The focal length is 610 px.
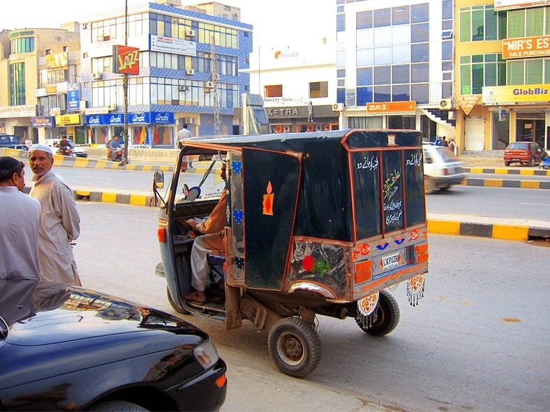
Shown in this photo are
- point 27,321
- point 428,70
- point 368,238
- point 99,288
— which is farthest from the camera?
point 428,70

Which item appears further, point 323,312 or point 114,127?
point 114,127

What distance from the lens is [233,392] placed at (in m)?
4.19

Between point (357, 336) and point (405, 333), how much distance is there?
441 mm

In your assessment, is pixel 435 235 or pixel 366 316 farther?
pixel 435 235

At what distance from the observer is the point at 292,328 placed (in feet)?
15.0

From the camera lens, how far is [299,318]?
4653 millimetres

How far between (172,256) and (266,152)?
1.50 meters

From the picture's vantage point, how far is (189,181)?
5.94 metres

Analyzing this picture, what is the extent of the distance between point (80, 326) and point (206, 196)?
335cm

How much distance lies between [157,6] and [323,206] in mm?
60302

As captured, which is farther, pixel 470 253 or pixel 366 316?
pixel 470 253

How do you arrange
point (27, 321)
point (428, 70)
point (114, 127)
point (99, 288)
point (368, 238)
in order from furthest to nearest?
1. point (114, 127)
2. point (428, 70)
3. point (99, 288)
4. point (368, 238)
5. point (27, 321)

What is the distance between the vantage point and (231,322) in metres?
4.98

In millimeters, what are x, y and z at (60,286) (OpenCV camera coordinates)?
(-1326, 496, 3745)

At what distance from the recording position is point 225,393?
3368 millimetres

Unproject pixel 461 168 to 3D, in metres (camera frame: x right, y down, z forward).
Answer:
(5.41, -1.09, 17.60)

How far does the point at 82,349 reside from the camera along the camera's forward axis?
2683 mm

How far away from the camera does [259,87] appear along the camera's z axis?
51715mm

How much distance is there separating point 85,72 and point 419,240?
65388 mm

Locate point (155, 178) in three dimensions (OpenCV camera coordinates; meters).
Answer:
(-1.06, -0.25, 5.35)

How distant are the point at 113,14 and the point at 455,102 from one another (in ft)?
127

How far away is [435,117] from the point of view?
1648 inches
